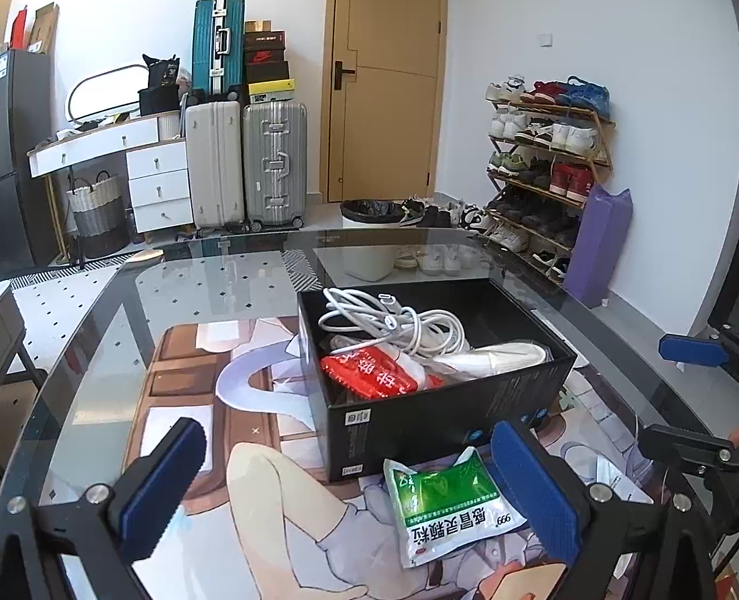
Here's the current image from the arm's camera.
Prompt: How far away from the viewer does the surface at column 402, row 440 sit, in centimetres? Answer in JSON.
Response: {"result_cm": 18.2}

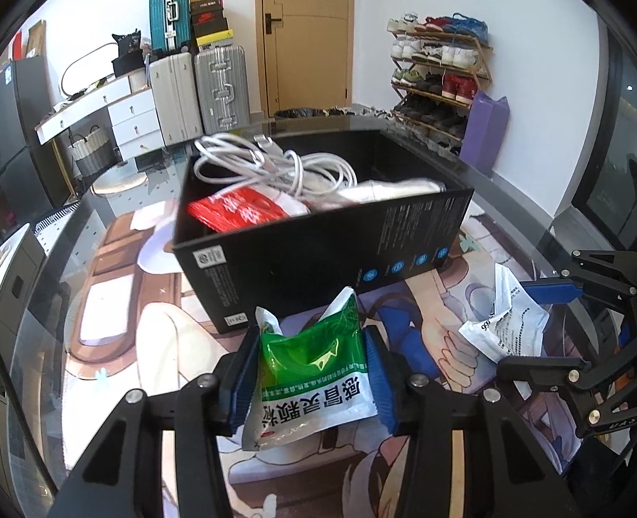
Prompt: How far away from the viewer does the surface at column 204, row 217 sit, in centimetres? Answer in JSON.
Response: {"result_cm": 12.3}

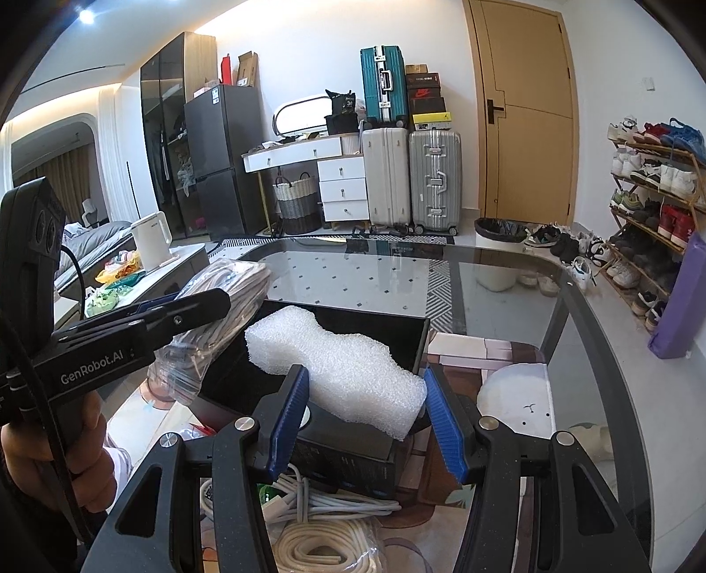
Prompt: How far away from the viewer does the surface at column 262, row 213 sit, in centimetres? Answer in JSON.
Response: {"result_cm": 216.1}

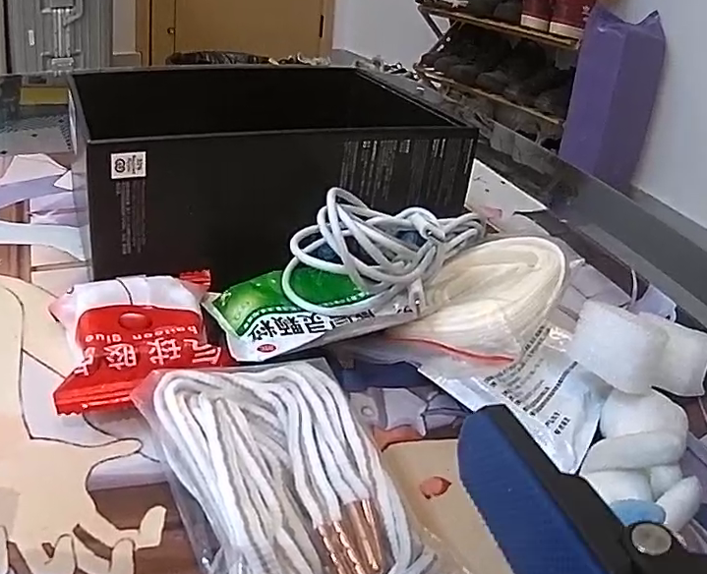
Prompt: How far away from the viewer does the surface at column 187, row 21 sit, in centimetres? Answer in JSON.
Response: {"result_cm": 223.1}

